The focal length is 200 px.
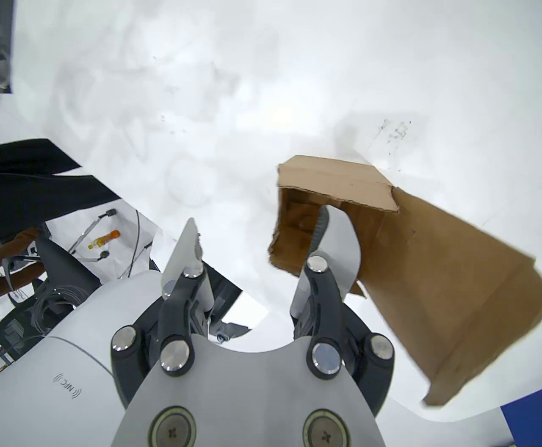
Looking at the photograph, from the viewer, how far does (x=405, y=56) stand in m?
0.15

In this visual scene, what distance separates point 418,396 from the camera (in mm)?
283

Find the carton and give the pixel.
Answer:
[423,275]

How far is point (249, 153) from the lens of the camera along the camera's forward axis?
23.4 centimetres

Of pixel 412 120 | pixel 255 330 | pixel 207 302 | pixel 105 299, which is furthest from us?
pixel 255 330

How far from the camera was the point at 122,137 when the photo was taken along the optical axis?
285mm

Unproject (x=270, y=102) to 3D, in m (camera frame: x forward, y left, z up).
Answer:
(0.206, -0.012, 0.117)

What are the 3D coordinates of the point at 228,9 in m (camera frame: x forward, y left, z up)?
(0.185, 0.029, 0.201)

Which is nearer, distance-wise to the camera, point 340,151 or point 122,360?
point 122,360

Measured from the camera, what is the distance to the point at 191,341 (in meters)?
0.06

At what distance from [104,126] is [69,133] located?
0.292ft

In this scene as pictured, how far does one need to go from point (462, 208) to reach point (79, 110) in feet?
1.64

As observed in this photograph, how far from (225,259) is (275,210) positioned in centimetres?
11.6

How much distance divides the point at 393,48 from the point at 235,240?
0.27 metres

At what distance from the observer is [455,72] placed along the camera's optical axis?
147 mm

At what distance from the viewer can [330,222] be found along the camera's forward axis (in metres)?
0.10

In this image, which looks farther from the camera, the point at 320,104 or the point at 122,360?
the point at 320,104

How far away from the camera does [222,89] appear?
0.22 metres
